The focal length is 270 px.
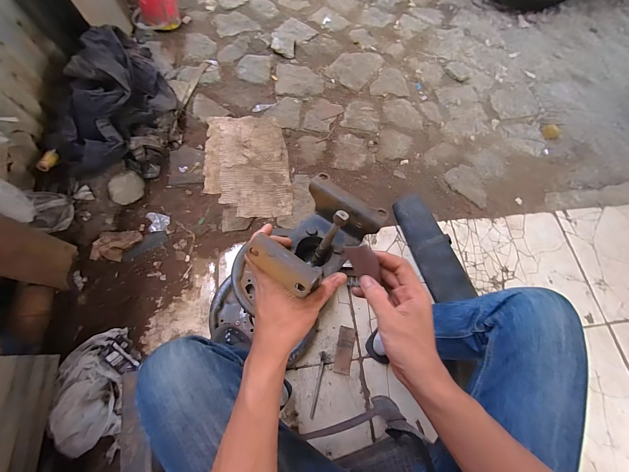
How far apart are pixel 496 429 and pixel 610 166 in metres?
1.407

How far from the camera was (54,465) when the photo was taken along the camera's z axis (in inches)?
24.99

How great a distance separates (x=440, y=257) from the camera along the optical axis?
86.2cm

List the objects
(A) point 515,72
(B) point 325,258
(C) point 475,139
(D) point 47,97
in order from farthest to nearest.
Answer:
1. (A) point 515,72
2. (C) point 475,139
3. (D) point 47,97
4. (B) point 325,258

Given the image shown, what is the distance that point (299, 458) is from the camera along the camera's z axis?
354mm

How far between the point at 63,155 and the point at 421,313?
1.018 metres

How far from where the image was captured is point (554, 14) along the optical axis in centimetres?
143.4

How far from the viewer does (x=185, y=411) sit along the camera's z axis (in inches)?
11.64

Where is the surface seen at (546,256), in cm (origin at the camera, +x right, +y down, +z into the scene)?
(80.8, 7.0, 95.0)

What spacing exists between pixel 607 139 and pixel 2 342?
2109 mm

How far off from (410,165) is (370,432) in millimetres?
890

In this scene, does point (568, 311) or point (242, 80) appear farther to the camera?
point (242, 80)

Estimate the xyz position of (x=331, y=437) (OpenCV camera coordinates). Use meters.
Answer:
(0.044, 0.532, 0.719)

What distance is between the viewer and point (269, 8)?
51.50 inches

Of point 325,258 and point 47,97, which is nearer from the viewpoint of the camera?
point 325,258

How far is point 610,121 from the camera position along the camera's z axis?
3.864 feet

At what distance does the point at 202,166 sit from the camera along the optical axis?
3.172ft

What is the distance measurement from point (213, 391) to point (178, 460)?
0.226 feet

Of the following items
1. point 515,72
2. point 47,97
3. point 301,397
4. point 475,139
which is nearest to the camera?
point 301,397

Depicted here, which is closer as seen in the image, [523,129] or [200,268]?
[200,268]

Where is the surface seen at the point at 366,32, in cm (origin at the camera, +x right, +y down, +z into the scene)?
(25.0, -97.5, 130.9)

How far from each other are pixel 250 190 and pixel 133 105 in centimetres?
46.8

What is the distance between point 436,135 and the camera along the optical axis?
1.118 meters
